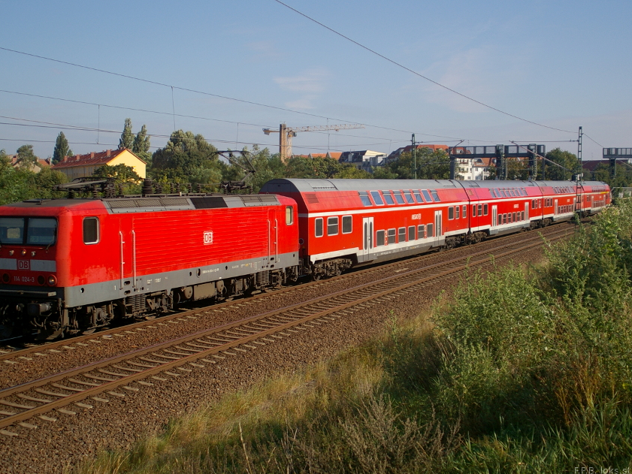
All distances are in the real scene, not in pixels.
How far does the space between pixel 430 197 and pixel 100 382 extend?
19.3m

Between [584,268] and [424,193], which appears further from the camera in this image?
[424,193]

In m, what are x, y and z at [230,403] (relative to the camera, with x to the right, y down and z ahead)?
(-1.40, 2.73, 8.82)

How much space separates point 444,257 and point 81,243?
1796cm

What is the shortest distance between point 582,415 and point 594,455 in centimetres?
69

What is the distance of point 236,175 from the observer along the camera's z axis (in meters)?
44.4

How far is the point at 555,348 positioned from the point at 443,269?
15170 millimetres

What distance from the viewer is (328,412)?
781cm

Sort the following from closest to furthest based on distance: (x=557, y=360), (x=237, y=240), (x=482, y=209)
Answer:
(x=557, y=360) < (x=237, y=240) < (x=482, y=209)

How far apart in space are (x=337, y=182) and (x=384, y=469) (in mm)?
15993

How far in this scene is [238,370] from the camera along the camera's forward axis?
1056 centimetres

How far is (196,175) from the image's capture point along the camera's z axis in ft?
152

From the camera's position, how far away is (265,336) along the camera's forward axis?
42.0 ft

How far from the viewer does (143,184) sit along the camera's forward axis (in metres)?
14.6

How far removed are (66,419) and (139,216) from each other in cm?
577

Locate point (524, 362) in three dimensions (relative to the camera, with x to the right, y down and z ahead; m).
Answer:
(2.91, 1.75, 7.49)

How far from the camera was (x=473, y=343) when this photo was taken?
8.11 meters

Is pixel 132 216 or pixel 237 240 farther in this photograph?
pixel 237 240

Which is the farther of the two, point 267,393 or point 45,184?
point 45,184

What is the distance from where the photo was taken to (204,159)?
6559cm

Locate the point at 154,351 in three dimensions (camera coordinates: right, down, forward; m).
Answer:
(-3.44, 2.45, 11.50)

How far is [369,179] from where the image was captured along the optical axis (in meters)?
22.5

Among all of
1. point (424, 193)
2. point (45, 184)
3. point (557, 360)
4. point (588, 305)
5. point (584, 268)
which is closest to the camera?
point (557, 360)
